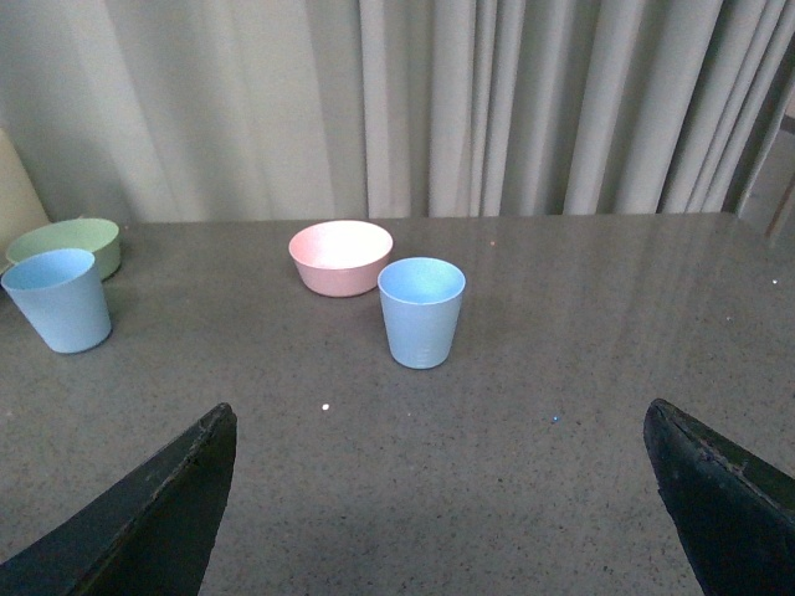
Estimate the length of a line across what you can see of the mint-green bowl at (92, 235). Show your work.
Actual span ≈ 12.4 cm
Edge pixels: (23, 235), (119, 251)
Apparent span = √((119 − 23)² + (251 − 235)²) = 97 px
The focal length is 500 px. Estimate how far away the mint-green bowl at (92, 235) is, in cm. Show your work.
Depth = focal length × actual span / apparent span = 500 × 12.4 / 97 = 63.9 cm
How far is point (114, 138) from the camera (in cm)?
65.4
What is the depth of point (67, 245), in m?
0.626
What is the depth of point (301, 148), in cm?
67.0
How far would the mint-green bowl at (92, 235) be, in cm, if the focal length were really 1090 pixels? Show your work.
Depth = focal length × actual span / apparent span = 1090 × 12.4 / 97 = 139.3 cm
